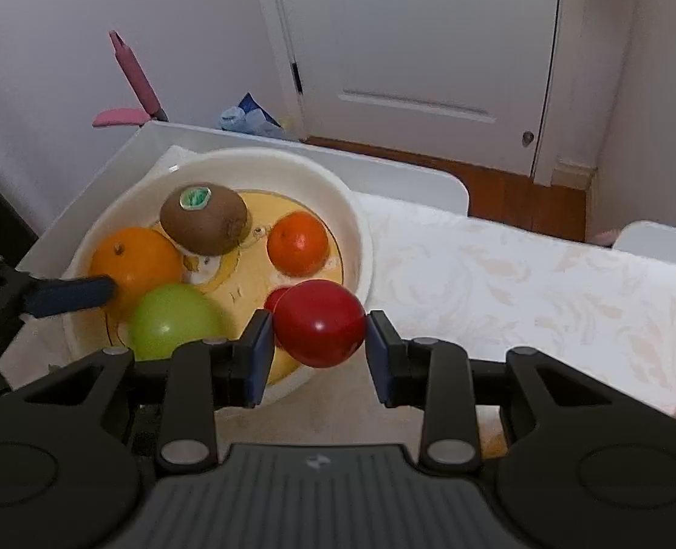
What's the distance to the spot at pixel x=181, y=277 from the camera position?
Around 26.7 centimetres
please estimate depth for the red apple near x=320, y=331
Around 13.3 centimetres
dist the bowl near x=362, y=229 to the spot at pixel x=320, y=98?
Around 122.1 centimetres
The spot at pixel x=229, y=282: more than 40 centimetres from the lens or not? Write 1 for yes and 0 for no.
0
